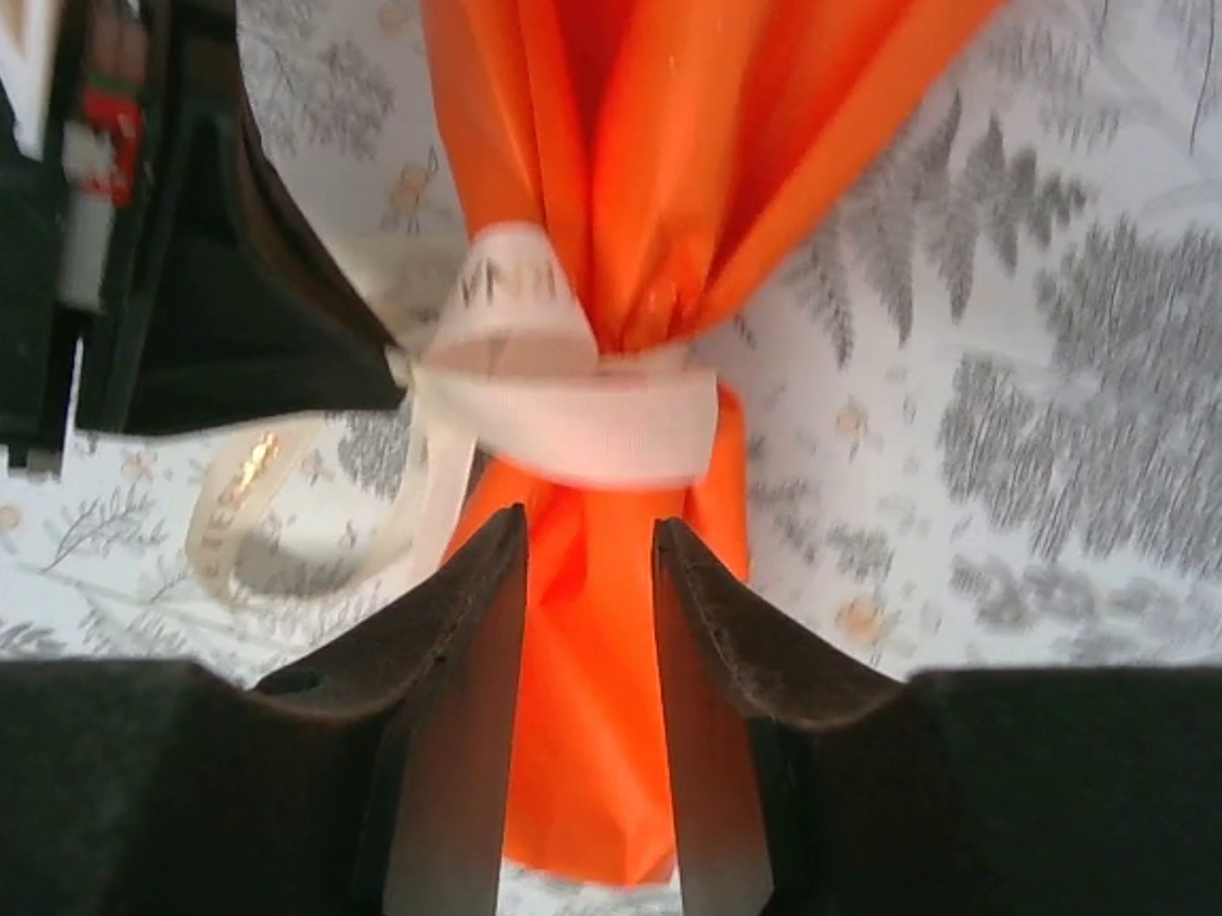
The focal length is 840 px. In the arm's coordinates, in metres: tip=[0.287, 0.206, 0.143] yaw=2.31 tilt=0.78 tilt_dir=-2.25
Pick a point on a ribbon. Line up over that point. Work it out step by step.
Ribbon: at (572, 417)
Spot straight below the gripper: (622, 481)
Error right in the image ≈ -0.011 m
Error up in the image ≈ 0.016 m
Image right, in the arm's axes = (cos(yaw), sin(yaw)) = (cos(2.31), sin(2.31)) = (-0.674, 0.739)
Image up, in the arm's axes = (-sin(yaw), cos(yaw)) = (-0.739, -0.674)
Move = error right × image right + error up × image up = -0.011 × (-0.674, 0.739) + 0.016 × (-0.739, -0.674) = (-0.004, -0.019) m
Target = tip + move = (0.287, 0.206) + (-0.004, -0.019) = (0.283, 0.187) m
Length of the move = √((-0.004)² + (-0.019)²) = 0.019 m
Lined up to begin with (within 0.02 m)? 0.019 < 0.02, so yes
